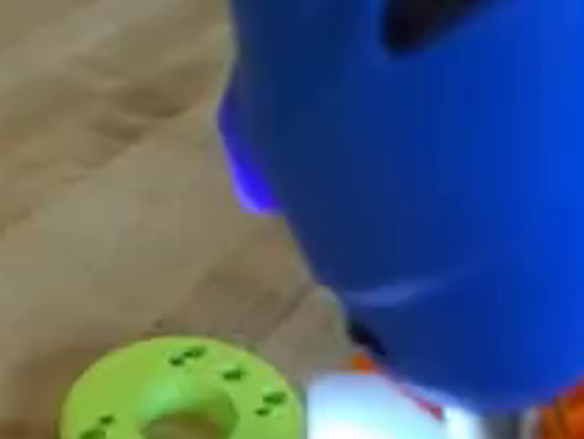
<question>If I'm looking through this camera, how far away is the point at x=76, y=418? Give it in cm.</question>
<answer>36.2</answer>
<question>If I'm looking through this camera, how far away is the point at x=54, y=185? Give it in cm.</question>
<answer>51.7</answer>
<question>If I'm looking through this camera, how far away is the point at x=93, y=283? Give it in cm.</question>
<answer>45.7</answer>
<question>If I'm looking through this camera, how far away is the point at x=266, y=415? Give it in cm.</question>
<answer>37.4</answer>
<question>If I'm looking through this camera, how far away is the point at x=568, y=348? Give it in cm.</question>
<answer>12.6</answer>
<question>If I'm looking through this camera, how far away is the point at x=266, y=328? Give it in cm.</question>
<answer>44.5</answer>
